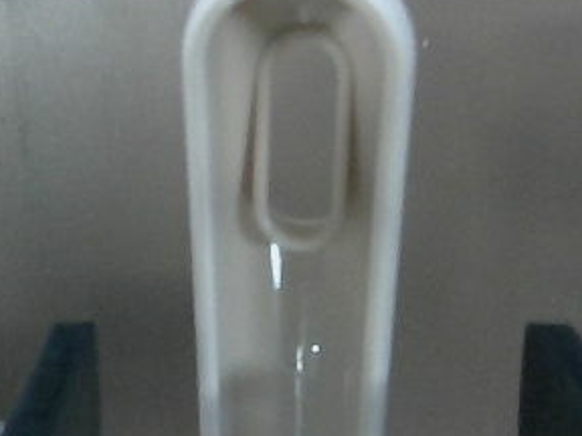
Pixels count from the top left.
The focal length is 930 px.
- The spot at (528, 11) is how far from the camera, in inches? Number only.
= 8.2
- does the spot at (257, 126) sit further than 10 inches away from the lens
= no
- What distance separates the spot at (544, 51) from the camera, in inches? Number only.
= 8.3
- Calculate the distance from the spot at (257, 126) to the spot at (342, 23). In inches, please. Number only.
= 1.0
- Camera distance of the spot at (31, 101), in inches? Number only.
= 8.8
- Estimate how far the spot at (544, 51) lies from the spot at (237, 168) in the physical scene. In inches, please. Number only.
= 3.2
